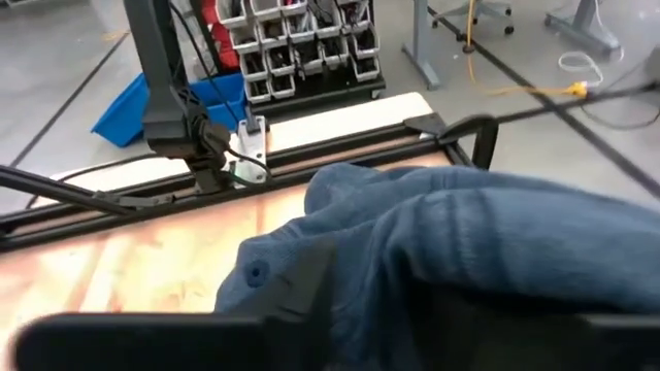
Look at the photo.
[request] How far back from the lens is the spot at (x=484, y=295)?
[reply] 0.064 m
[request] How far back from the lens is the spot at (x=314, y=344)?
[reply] 0.064 m
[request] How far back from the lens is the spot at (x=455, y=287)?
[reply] 0.067 m
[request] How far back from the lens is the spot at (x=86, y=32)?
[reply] 4.463 m
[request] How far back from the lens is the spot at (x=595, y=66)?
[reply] 2.097 m
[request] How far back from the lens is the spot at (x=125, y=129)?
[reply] 2.202 m
